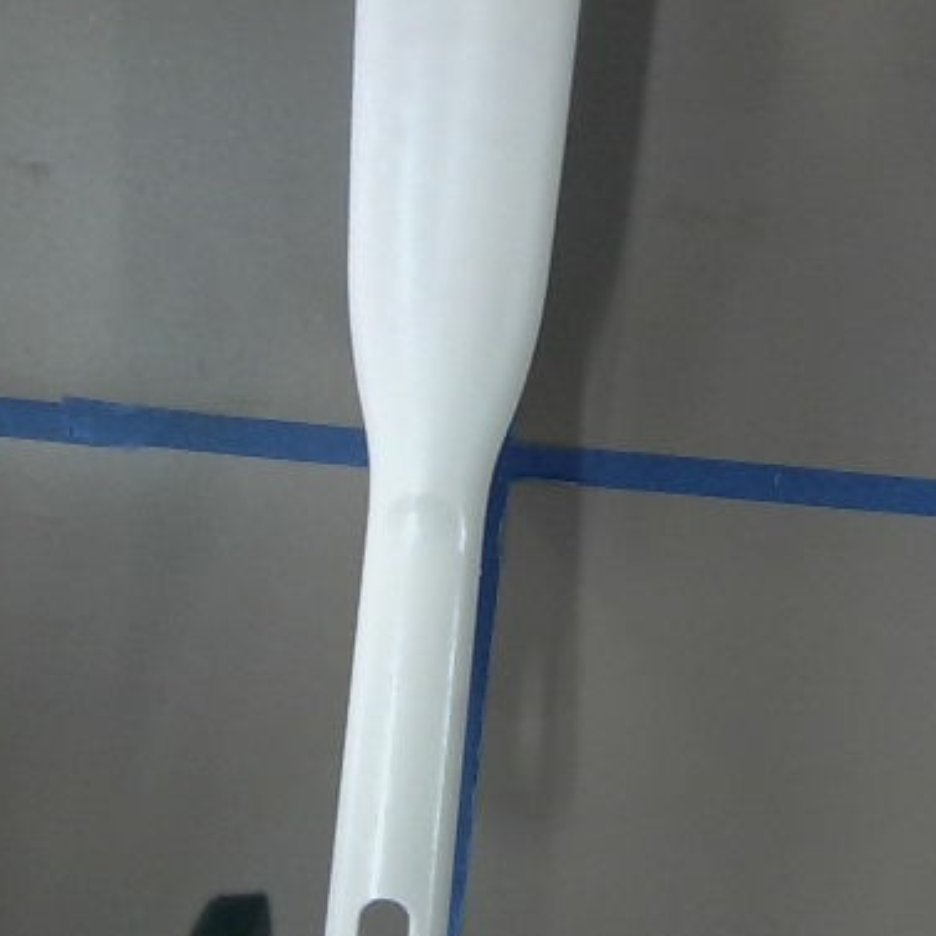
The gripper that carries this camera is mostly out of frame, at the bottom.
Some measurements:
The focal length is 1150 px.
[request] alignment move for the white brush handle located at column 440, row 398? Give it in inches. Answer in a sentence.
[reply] Move 1.2in left and 2.8in up.
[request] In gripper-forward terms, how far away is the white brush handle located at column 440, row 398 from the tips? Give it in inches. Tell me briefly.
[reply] Close to 2.6in.
